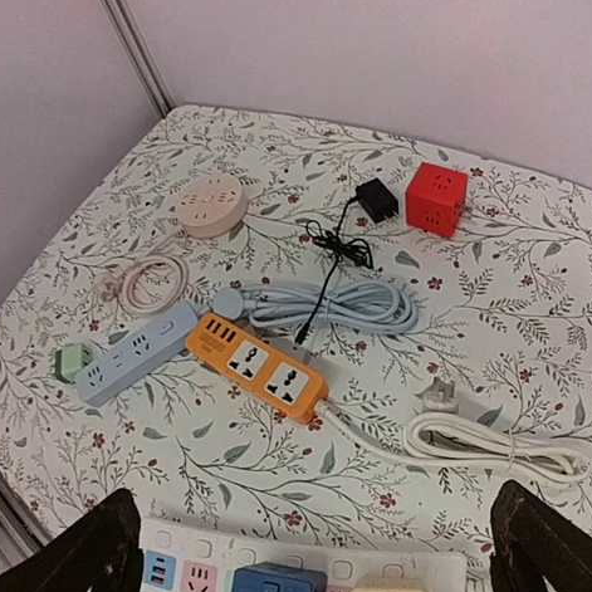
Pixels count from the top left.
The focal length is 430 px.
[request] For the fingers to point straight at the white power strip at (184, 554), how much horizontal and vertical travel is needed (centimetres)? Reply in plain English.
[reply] That's 11.5 centimetres left and 26.5 centimetres down.
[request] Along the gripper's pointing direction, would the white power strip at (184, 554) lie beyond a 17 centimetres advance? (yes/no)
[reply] no
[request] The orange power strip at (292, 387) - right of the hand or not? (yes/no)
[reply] no
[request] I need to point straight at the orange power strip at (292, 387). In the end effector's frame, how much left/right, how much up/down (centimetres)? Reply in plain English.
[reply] The gripper should go 1.7 centimetres left and 16.1 centimetres down.
